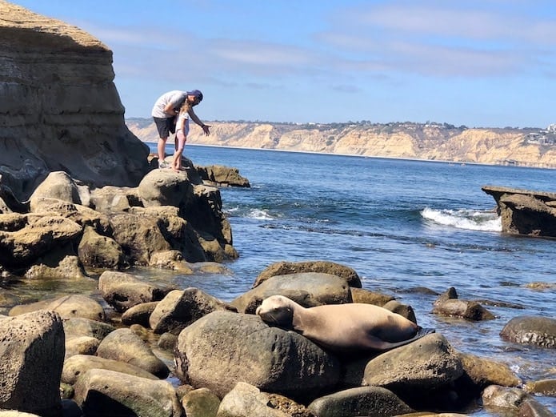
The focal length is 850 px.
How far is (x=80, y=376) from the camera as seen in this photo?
715cm

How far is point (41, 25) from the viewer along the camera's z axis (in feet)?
62.6

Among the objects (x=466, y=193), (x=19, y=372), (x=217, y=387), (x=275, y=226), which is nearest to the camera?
(x=19, y=372)

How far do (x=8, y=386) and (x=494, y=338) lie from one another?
6841mm

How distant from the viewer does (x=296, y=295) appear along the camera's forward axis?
28.8 ft

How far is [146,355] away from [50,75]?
1299 centimetres

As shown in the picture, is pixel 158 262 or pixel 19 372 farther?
pixel 158 262

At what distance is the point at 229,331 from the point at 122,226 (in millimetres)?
7752

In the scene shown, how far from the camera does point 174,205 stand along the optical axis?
57.3 feet

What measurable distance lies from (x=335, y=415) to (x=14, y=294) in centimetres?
576

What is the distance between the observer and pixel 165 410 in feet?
22.1

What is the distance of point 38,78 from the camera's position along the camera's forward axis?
19.1 meters

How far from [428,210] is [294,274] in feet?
97.9

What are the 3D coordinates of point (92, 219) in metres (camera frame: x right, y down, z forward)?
(-3.14, 0.19, 14.40)

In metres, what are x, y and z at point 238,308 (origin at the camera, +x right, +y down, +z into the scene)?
(-0.46, 1.16, 9.83)

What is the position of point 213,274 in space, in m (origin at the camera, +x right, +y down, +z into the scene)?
(-1.10, 1.13, 14.44)

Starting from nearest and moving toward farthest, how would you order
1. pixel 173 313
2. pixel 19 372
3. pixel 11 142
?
pixel 19 372
pixel 173 313
pixel 11 142

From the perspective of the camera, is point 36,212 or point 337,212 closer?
point 36,212

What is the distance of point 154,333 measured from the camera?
9.50 meters

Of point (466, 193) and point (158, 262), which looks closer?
point (158, 262)

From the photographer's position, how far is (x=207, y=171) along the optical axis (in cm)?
4875

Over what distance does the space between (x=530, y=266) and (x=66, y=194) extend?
39.0ft

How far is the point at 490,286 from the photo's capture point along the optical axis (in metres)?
16.8
